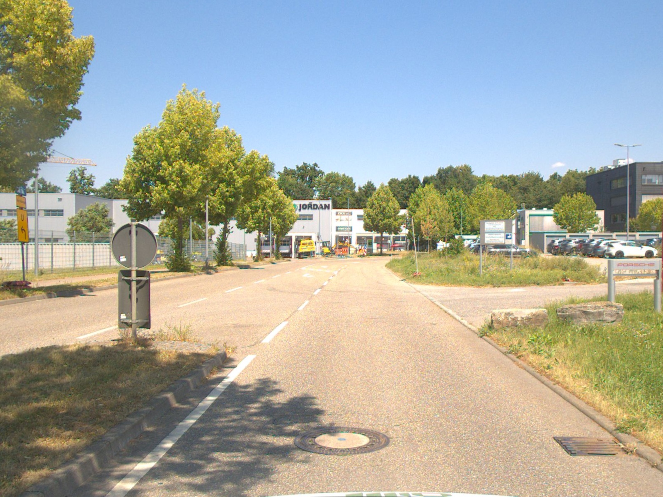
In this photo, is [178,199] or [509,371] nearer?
[509,371]

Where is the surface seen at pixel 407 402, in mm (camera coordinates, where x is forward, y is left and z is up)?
(6603, -748, -1452)

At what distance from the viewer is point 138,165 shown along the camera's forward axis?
33759mm

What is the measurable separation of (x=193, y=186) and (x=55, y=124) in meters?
14.9

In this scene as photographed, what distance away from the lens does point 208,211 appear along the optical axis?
40.0 meters

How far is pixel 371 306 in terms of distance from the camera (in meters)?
18.1

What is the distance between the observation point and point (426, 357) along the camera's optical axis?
9.42m

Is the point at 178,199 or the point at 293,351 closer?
the point at 293,351

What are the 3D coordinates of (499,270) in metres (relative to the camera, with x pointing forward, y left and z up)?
(28.17, -7.13, -0.88)

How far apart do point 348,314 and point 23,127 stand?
10.2 m

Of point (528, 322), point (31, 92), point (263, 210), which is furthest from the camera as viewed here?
point (263, 210)

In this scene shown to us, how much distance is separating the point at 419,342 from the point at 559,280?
51.6ft

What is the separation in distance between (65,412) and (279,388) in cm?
234

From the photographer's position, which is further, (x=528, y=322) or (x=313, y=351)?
(x=528, y=322)

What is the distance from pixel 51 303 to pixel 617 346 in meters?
14.1

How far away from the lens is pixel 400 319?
14.9 m

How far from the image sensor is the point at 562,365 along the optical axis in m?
8.47

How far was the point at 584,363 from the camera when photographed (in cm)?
832

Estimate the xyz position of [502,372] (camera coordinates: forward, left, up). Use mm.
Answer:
(8353, -2150, -1498)

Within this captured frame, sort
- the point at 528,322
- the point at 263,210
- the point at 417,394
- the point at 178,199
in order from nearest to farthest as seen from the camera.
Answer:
the point at 417,394, the point at 528,322, the point at 178,199, the point at 263,210

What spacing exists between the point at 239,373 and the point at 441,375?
245 centimetres

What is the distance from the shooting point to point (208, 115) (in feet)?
112

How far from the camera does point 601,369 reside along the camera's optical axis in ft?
25.0
